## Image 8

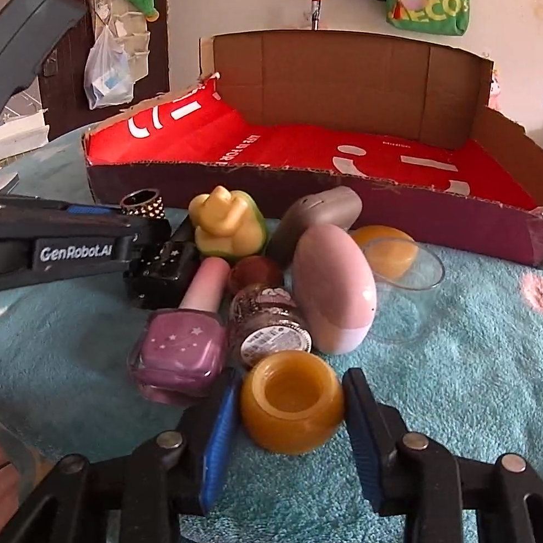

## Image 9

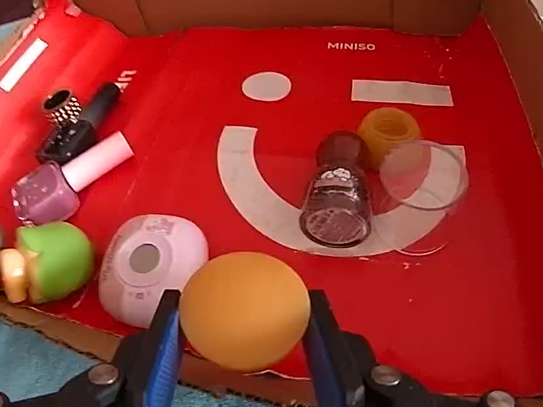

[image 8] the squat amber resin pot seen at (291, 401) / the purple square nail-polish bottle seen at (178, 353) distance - 44 millimetres
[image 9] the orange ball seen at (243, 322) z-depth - 100 millimetres
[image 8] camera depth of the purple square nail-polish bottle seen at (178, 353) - 117 millimetres
